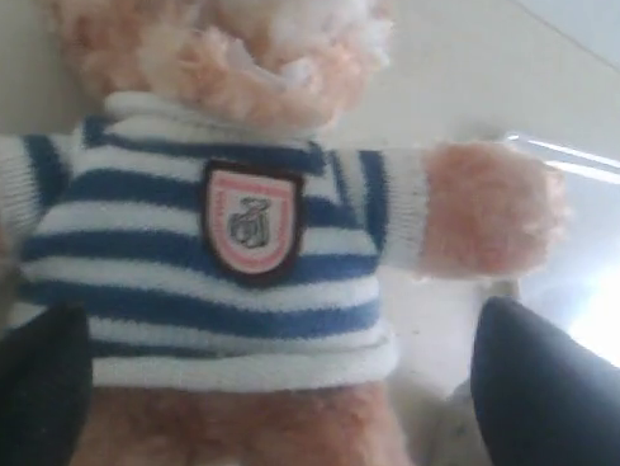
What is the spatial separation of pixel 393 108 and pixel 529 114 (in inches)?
6.40

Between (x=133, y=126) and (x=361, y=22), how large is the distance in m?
0.088

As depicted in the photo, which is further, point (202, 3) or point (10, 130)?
point (10, 130)

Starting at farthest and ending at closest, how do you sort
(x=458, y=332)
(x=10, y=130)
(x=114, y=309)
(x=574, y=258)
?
(x=574, y=258), (x=458, y=332), (x=10, y=130), (x=114, y=309)

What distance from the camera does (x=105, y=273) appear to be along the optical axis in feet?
0.564

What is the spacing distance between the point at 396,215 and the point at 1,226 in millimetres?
123

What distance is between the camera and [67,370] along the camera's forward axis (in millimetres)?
99

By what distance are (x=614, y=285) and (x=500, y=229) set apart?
382mm

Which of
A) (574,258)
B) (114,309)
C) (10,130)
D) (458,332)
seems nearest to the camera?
(114,309)

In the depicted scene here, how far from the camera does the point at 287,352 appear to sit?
0.593 feet

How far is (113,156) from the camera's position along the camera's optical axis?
182 mm

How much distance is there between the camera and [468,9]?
0.464 metres

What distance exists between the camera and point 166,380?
16.9cm

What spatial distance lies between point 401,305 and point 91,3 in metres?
0.230

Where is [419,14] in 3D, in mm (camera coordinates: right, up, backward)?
(74, 147, -420)

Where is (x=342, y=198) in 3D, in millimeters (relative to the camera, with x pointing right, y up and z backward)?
(11, 12, -213)

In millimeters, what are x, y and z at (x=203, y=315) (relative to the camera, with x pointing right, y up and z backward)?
(-30, -23, -175)

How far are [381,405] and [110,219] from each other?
101 mm

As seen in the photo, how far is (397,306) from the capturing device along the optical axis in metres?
0.351

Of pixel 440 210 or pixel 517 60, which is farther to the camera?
pixel 517 60

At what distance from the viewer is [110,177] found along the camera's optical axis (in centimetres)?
17.9

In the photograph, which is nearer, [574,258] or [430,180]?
[430,180]

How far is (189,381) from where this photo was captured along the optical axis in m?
0.171
